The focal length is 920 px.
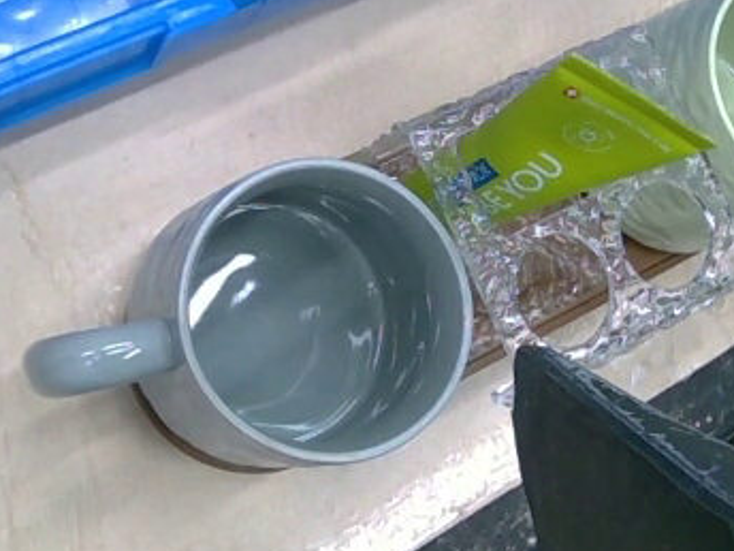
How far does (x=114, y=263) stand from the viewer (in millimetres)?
362

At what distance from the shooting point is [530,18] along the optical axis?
1.452ft

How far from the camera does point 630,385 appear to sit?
1.443ft

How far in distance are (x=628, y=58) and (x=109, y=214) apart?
0.205 metres

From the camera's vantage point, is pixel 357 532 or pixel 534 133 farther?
pixel 357 532

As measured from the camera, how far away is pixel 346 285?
34.3 centimetres

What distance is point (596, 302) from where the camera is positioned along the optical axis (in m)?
0.314

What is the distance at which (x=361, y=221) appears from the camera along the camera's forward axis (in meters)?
0.308

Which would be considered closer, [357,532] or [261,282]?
[261,282]

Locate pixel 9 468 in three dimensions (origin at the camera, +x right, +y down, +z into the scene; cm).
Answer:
(-13.5, 7.3, 34.1)

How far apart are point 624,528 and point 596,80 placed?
6.05 inches

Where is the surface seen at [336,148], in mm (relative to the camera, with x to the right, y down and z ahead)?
(-14, -56, 400)

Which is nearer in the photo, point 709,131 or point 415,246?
point 415,246

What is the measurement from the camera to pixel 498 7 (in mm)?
438

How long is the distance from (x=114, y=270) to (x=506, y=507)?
0.649 ft

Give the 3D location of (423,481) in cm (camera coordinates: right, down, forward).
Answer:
(2.3, 8.6, 39.8)

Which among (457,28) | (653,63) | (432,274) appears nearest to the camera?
(432,274)

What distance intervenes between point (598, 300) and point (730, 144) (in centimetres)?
7.4

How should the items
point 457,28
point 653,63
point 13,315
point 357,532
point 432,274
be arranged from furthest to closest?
1. point 457,28
2. point 357,532
3. point 13,315
4. point 653,63
5. point 432,274

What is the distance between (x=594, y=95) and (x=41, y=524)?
0.251 meters

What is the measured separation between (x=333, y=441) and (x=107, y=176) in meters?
0.152

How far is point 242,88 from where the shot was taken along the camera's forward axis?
1.276 feet

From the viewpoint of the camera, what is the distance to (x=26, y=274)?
0.351 m
